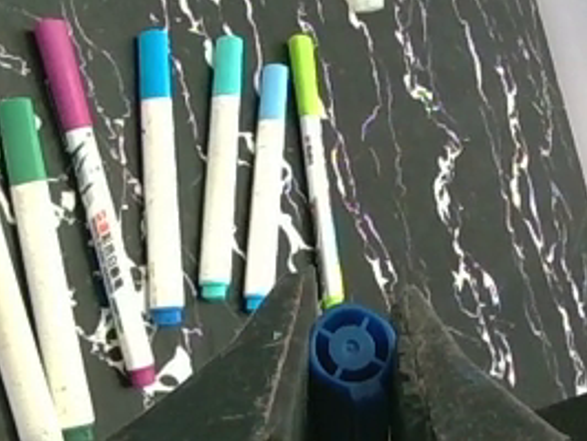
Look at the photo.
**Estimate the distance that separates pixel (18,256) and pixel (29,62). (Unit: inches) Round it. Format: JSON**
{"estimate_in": 3}

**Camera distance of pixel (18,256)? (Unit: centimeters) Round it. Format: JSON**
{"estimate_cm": 31}

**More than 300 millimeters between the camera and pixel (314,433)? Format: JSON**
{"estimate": false}

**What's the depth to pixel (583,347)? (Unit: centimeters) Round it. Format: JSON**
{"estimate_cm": 66}

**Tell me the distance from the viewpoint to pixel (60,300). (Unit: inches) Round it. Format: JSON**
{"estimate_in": 12}

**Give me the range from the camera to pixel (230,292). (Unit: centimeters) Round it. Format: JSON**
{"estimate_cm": 38}

